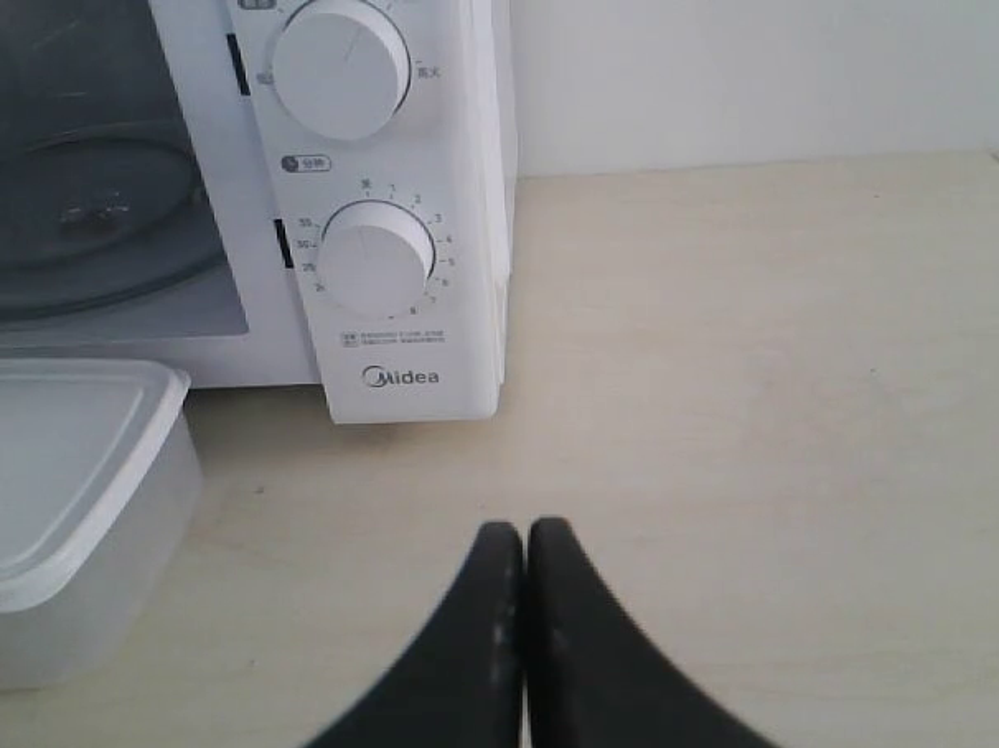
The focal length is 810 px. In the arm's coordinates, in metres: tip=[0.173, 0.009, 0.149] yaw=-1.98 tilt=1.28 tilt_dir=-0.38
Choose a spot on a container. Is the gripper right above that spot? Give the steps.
Container: at (101, 473)
Spot straight below the gripper: below the picture
Gap right in the picture ≈ -0.170 m
Gap up in the picture ≈ 0.150 m
Picture right, in the arm's axes = (cos(yaw), sin(yaw)) = (cos(-1.98), sin(-1.98)) = (-0.398, -0.917)
Picture up, in the arm's axes = (-sin(yaw), cos(yaw)) = (0.917, -0.398)
Move = gap right * picture right + gap up * picture up = -0.170 * (-0.398, -0.917) + 0.150 * (0.917, -0.398) = (0.205, 0.096) m
Target = tip + move = (0.173, 0.009) + (0.205, 0.096) = (0.378, 0.105) m
Length of the move = sqrt(0.205^2 + 0.096^2) = 0.226 m
Lined up (within 0.02 m)? 0.226 >= 0.02, so no
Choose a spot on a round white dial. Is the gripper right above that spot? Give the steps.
Round white dial: at (338, 58)
Spot straight below the gripper: below the picture
Gap right in the picture ≈ -0.062 m
Gap up in the picture ≈ 0.206 m
Picture right, in the arm's axes = (cos(yaw), sin(yaw)) = (cos(-1.98), sin(-1.98)) = (-0.398, -0.917)
Picture up, in the arm's axes = (-sin(yaw), cos(yaw)) = (0.917, -0.398)
Move = gap right * picture right + gap up * picture up = -0.062 * (-0.398, -0.917) + 0.206 * (0.917, -0.398) = (0.214, -0.025) m
Target = tip + move = (0.173, 0.009) + (0.214, -0.025) = (0.387, -0.016) m
Length of the move = sqrt(0.214^2 + (-0.025)^2) = 0.215 m
Lined up (within 0.02 m)? 0.215 >= 0.02, so no
